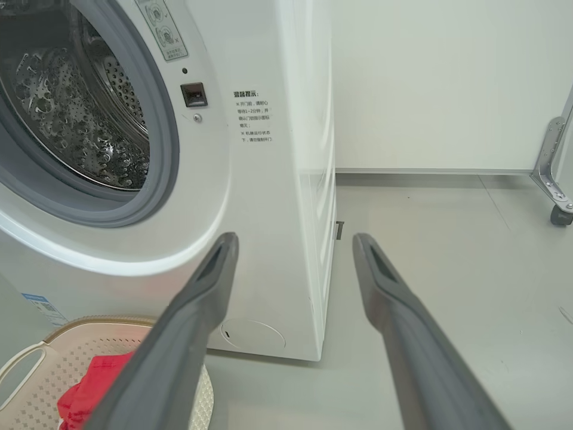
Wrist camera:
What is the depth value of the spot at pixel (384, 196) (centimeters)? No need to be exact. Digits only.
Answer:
96
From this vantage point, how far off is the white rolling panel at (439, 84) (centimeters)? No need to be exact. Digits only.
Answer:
76
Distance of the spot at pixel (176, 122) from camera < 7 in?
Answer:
no
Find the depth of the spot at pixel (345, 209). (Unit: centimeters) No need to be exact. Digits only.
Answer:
93
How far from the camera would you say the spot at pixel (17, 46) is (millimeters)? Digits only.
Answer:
449
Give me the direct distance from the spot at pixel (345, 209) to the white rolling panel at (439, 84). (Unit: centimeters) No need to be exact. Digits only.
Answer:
40
